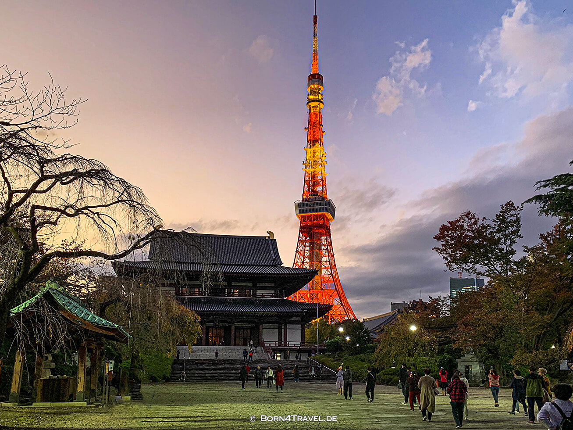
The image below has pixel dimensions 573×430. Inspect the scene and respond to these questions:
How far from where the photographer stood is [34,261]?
47.6 feet

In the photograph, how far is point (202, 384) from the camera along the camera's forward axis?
104ft

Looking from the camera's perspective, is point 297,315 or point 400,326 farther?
point 297,315

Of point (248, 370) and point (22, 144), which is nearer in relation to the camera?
point (22, 144)

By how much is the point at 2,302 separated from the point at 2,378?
35.5 ft

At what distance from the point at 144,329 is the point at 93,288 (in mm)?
4841

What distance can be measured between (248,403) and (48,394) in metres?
6.45

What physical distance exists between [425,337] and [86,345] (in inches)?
901

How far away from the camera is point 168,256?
975 cm

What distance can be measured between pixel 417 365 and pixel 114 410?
75.0ft

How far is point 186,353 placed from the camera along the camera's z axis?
149 feet

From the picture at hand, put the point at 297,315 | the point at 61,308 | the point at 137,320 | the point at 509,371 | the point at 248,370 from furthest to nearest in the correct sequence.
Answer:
the point at 297,315 → the point at 248,370 → the point at 509,371 → the point at 137,320 → the point at 61,308

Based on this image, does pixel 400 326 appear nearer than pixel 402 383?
No

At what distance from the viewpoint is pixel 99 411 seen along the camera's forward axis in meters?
14.4

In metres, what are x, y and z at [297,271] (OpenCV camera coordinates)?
(1.15, 5.90, 53.80)

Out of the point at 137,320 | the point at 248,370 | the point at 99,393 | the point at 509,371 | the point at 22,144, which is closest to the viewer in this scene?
the point at 22,144

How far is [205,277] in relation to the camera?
9.83 metres

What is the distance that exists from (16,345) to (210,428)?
29.7 ft

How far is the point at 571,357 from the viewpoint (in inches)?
1461

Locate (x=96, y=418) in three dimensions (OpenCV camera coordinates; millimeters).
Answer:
(-4645, 4989, 12727)

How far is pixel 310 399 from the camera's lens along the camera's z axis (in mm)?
20621

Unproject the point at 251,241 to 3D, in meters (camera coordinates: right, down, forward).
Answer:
(-4.14, 3.13, 61.73)

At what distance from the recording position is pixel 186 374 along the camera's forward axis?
37.4 metres
